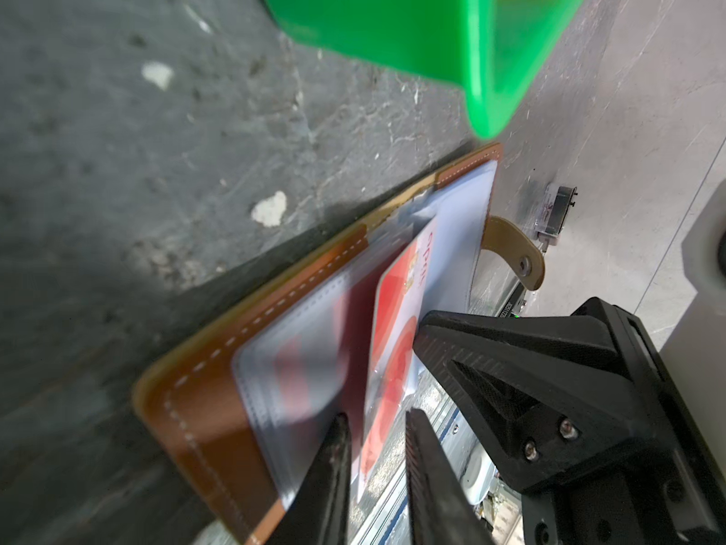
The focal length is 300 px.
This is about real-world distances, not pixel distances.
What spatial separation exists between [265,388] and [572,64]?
340mm

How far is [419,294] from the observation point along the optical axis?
120 mm

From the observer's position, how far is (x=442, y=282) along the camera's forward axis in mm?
140

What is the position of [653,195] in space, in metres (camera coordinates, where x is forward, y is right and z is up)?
(0.465, 0.477, 0.117)

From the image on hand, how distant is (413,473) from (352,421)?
1.19 inches

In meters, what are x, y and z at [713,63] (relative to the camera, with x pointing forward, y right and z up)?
(0.375, 0.482, 0.266)

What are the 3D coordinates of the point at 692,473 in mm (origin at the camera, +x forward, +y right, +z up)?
(97, 109, -62)

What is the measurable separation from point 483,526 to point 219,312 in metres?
0.066

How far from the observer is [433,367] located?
0.138m

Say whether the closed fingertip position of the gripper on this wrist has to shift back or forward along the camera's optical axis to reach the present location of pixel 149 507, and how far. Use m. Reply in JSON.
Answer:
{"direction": "back", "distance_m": 0.029}

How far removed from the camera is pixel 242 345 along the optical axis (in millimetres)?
63

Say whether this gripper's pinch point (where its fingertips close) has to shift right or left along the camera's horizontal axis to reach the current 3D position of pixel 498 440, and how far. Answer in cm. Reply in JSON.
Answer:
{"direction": "right", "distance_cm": 5.6}

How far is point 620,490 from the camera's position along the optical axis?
107 millimetres

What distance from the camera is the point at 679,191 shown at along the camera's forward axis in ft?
1.455

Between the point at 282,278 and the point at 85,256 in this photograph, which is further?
the point at 282,278

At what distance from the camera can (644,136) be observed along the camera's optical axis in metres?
0.445

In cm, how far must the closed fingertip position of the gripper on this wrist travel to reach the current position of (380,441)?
4.3

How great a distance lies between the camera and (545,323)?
5.07 inches

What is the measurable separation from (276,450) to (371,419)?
4.6 centimetres

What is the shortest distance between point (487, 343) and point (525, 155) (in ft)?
0.541

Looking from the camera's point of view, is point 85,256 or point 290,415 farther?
point 290,415

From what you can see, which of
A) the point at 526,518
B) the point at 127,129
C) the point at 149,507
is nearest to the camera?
the point at 127,129

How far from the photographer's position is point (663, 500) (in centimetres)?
10.0

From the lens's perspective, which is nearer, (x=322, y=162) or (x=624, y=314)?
(x=322, y=162)

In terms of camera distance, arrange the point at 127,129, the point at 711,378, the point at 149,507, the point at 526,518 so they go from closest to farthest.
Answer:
the point at 127,129 < the point at 149,507 < the point at 711,378 < the point at 526,518

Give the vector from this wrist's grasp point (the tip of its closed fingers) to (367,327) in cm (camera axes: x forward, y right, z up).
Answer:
(0.0, -0.3, 3.1)
